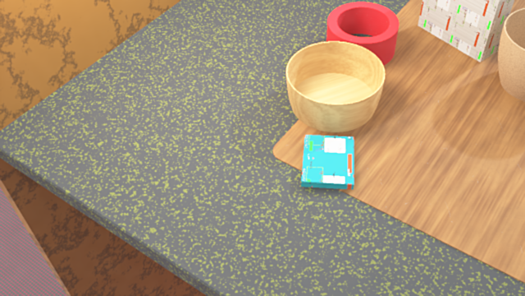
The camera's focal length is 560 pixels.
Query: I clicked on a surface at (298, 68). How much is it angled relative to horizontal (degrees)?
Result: 85
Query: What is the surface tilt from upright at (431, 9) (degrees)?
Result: 0
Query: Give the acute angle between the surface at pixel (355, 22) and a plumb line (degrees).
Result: 0
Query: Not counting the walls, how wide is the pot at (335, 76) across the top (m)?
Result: 0.13
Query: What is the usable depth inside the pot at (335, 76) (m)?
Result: 0.05
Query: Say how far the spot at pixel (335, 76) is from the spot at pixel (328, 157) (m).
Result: 0.16
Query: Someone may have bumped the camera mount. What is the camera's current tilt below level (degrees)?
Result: 47
